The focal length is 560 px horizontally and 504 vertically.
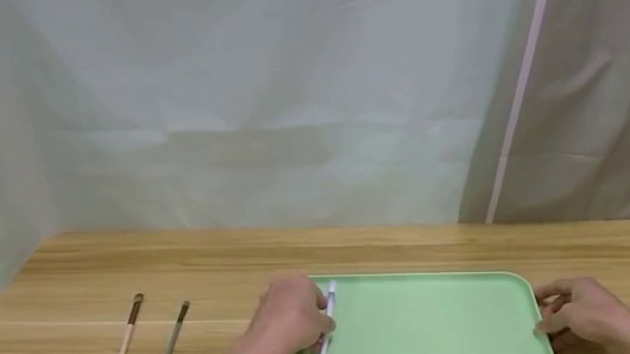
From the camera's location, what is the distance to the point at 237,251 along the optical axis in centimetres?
77.2

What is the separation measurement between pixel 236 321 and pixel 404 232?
274mm

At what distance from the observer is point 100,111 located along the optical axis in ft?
2.368

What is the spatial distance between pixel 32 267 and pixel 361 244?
0.443 meters

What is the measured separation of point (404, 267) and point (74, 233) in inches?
18.74

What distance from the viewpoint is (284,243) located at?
78.0 cm

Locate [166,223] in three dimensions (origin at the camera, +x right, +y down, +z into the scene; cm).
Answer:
(-21.2, 7.6, 82.6)

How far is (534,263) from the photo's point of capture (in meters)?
0.682

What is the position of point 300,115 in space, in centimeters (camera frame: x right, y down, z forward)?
(-1.7, -8.4, 71.6)

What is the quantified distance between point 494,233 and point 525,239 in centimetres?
4.4

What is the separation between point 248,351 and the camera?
46.5cm

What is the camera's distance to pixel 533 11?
0.586 m

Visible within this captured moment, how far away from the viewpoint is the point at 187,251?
778 millimetres

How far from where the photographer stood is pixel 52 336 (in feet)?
2.187

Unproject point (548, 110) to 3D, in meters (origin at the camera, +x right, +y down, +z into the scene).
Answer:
(0.282, -0.089, 0.659)

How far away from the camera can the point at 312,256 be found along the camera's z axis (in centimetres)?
75.3

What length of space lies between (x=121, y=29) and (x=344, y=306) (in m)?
0.428
